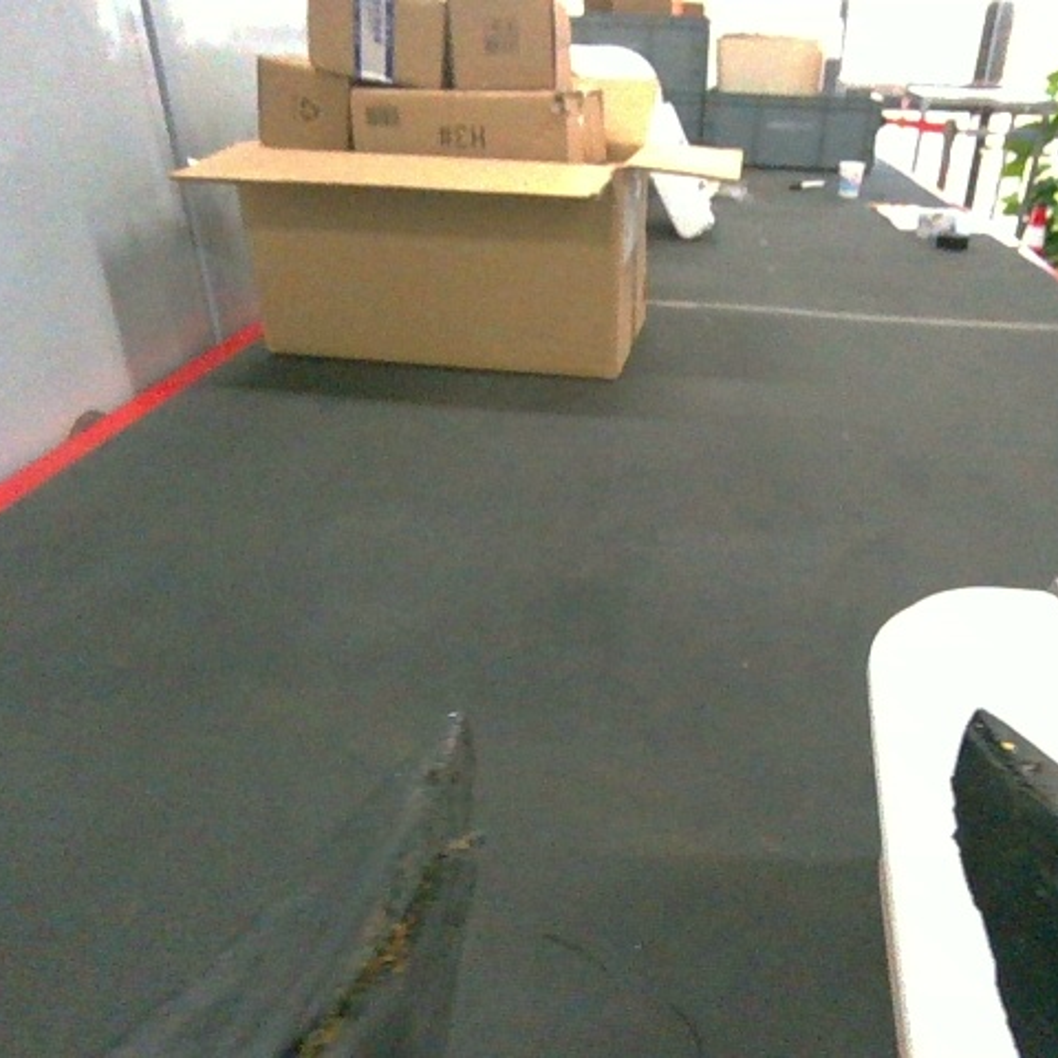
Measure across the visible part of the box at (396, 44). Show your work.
Real span ≈ 15.3 cm
Edge pixels: (309, 44), (446, 44)
Apparent span = 446 − 309 = 137 px
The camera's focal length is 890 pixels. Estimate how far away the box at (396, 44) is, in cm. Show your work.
Distance from the camera = focal length × real span ÷ apparent span = 890 × 15.3 ÷ 137 = 99.4 cm
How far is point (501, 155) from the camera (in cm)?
100.4
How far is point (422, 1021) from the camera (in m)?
0.075
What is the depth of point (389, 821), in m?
0.080
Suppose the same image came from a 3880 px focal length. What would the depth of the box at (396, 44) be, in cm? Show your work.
Distance from the camera = focal length × real span ÷ apparent span = 3880 × 15.3 ÷ 137 = 433.3 cm
